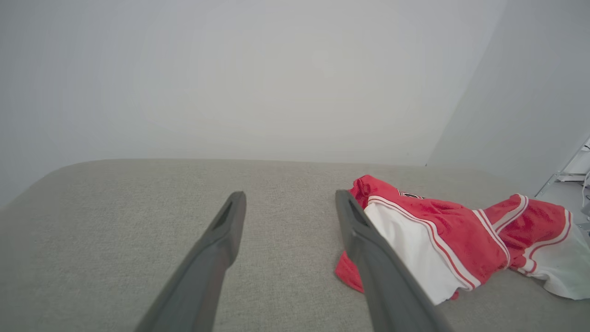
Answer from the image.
Is it the point at (258, 122) or the point at (329, 216) that's closer to the camera? point at (329, 216)
If I'm looking through this camera, how far away is the point at (223, 176)? Use inches. No need to be exact. Number only. 15
Which has the larger depth value, the point at (430, 270) or the point at (150, 174)? point at (150, 174)
Estimate the distance between the camera and the point at (263, 87). Use inches. No need to be exact. Number only. 21
